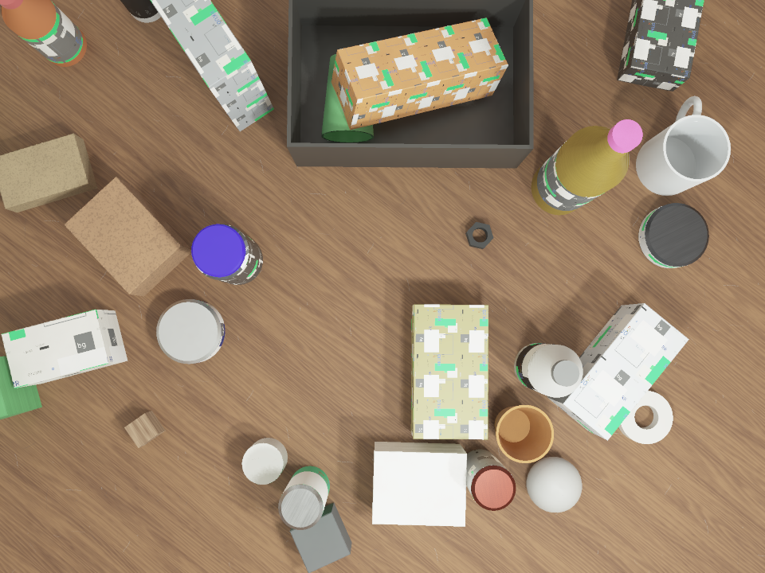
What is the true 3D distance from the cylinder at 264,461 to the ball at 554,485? Straight line: 367 mm.
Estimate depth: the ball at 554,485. I'd estimate 1002 mm.
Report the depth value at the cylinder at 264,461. 1021 mm.
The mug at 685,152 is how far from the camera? Around 1091 mm.
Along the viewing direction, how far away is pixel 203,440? Around 1072 mm.
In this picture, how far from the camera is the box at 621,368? 984 mm or so.
